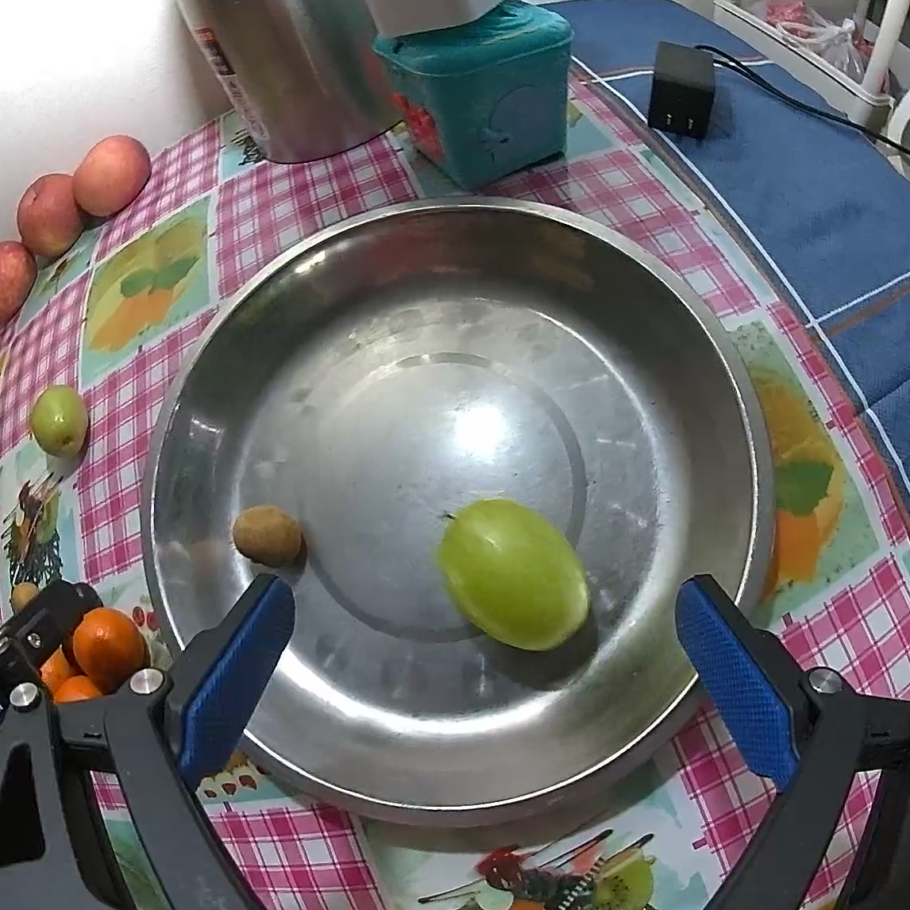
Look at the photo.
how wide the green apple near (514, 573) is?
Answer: 4.0 cm
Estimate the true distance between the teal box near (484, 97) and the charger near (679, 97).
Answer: 12.4 cm
